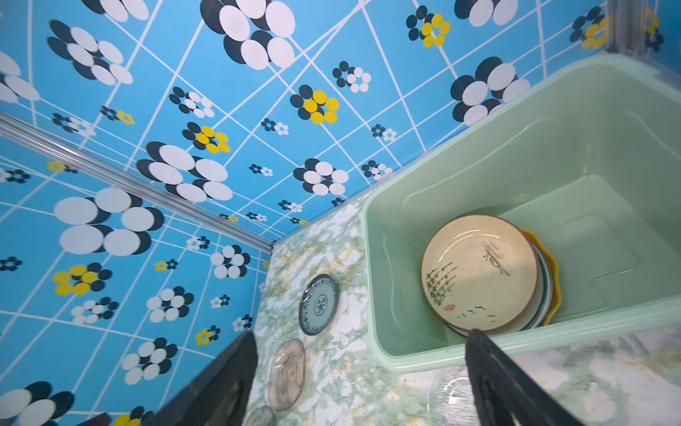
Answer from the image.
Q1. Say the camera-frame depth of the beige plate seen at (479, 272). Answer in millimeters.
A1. I'd say 391 millimeters.

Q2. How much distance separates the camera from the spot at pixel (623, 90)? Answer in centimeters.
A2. It's 24.7 centimeters away.

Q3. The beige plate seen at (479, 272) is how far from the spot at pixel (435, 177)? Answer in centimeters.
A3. Close to 16.3 centimeters.

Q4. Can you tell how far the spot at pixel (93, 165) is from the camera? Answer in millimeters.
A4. Around 705 millimeters.

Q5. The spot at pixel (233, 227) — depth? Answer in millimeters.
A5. It's about 976 millimeters away.

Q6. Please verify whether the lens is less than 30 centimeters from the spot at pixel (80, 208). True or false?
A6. false

